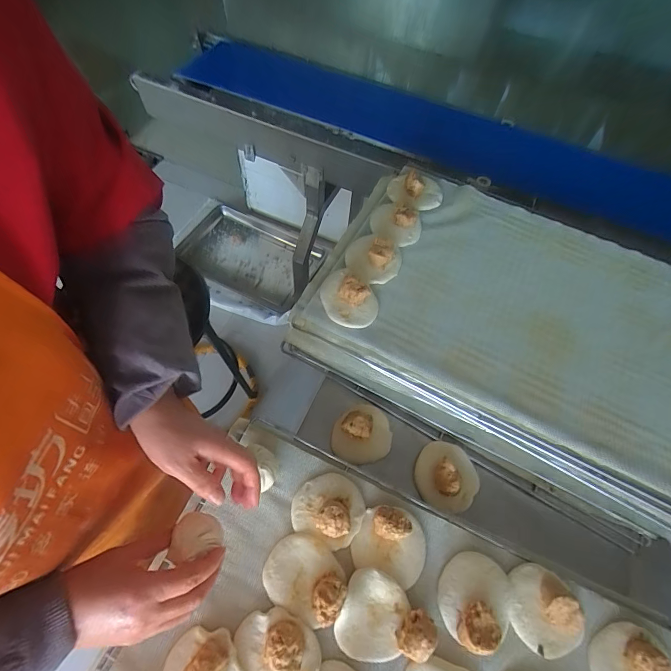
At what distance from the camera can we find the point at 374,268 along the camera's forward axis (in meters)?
0.575

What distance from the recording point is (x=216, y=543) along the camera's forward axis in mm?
383

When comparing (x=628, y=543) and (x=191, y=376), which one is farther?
(x=628, y=543)

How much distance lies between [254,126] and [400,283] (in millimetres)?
615

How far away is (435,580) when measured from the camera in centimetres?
44.0

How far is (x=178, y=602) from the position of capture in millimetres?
338

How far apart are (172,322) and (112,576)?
0.757 feet

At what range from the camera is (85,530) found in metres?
0.332

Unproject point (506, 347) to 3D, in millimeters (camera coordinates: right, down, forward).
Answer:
(250, 17, 540)

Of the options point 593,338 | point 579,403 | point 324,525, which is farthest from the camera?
point 593,338

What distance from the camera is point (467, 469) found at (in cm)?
52.8

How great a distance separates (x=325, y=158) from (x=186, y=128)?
19.34 inches

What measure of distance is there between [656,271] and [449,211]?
34.9cm

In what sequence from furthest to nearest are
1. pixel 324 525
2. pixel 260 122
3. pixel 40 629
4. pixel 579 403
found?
pixel 260 122
pixel 579 403
pixel 324 525
pixel 40 629

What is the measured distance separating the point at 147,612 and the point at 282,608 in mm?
158

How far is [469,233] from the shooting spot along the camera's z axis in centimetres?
63.2

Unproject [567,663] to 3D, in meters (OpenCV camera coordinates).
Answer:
(0.261, 0.368, 0.416)

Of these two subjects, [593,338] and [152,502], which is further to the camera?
[593,338]

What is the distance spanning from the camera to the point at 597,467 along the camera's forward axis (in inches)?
18.40

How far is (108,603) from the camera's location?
310 millimetres

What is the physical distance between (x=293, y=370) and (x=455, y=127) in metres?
1.033

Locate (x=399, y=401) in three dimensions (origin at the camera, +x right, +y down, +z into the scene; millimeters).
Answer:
(100, 102, 574)

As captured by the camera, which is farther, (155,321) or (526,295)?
(526,295)
